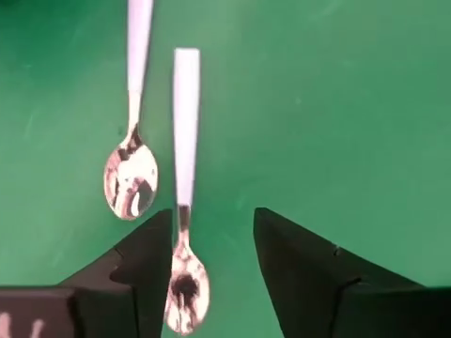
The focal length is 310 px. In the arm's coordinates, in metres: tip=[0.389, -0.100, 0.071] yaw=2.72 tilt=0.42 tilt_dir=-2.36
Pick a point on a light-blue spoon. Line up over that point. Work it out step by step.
Light-blue spoon: pixel (185, 169)
Spot straight below the gripper: (184, 210)
Gap right in the picture ≈ 0.001 m
Gap up in the picture ≈ 0.023 m
Picture right, in the arm's axes = (cos(yaw), sin(yaw)) = (cos(2.72), sin(2.72)) = (-0.912, 0.409)
Picture up, in the arm's axes = (-sin(yaw), cos(yaw)) = (-0.409, -0.912)
Move = gap right * picture right + gap up * picture up = 0.001 * (-0.912, 0.409) + 0.023 * (-0.409, -0.912) = (-0.010, -0.021) m
Goal = tip + move = (0.389, -0.100) + (-0.010, -0.021) = (0.379, -0.121) m
Length of the move = sqrt((-0.010)^2 + (-0.021)^2) = 0.023 m
Lined up before the move (within 0.02 m)? 0.023 >= 0.02, so no
